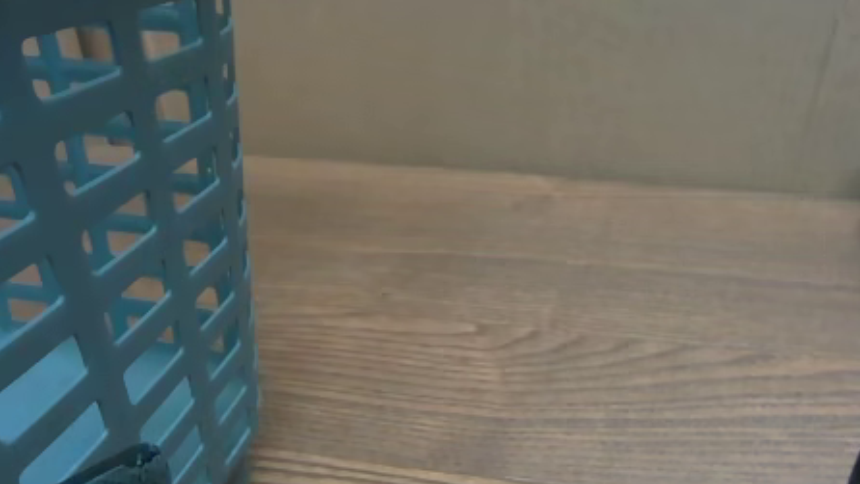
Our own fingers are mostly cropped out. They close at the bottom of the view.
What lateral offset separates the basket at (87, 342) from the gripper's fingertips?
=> Left: 103mm.
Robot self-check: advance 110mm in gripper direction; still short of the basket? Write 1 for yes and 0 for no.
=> 0
